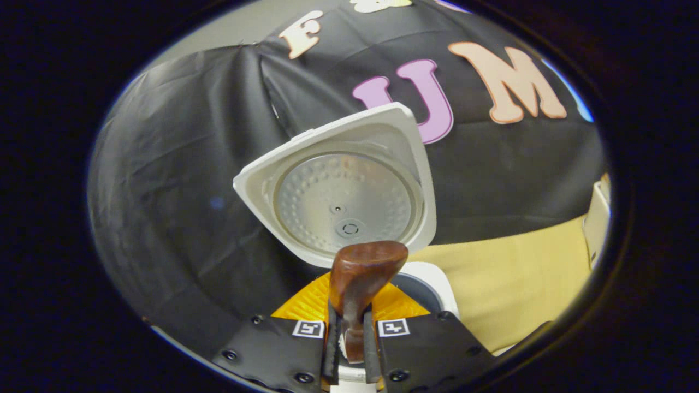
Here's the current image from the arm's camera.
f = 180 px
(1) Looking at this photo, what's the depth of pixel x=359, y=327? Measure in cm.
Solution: about 8.1cm
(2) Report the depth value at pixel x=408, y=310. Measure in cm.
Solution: about 8.0cm
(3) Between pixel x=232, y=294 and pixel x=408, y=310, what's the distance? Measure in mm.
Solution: about 667mm
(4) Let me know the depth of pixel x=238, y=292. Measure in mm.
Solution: about 463mm
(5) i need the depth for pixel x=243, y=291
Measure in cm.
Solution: about 48.2cm
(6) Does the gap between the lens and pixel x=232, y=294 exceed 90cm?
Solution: no
